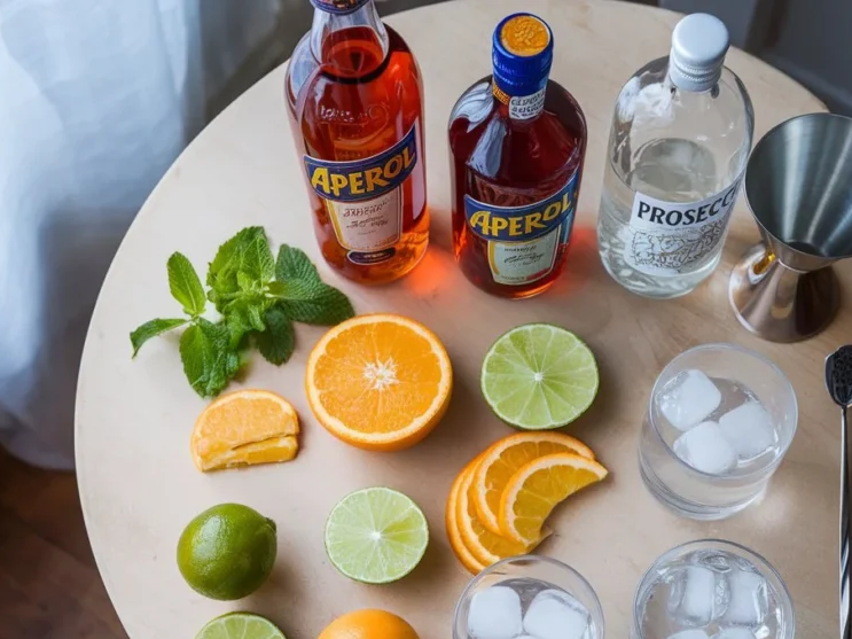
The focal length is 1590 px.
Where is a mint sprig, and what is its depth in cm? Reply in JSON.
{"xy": [243, 308], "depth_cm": 80.3}
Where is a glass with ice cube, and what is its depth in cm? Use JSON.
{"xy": [714, 430], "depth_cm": 76.8}
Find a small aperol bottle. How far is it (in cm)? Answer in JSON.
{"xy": [516, 165], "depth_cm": 73.6}
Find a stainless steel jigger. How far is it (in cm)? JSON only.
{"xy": [813, 219], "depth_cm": 80.8}
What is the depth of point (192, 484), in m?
0.787
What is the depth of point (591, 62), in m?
0.873
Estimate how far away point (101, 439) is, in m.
0.797
